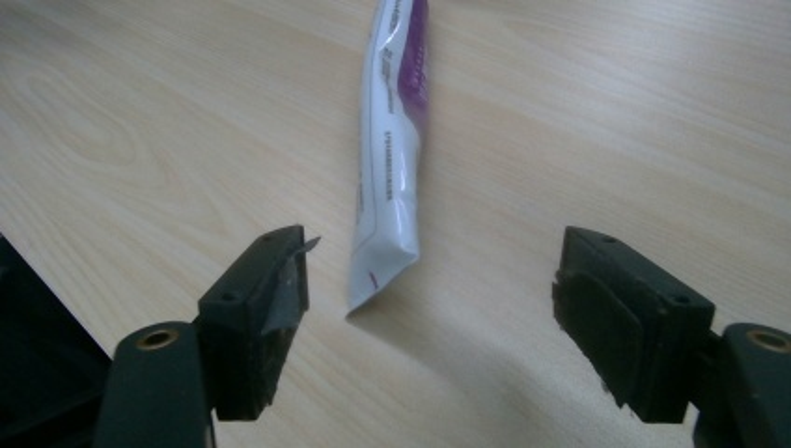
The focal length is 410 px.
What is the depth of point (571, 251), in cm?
9.3
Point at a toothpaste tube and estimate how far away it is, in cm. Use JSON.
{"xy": [394, 103], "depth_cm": 16.2}
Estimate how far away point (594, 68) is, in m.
0.209
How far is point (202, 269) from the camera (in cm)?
17.0
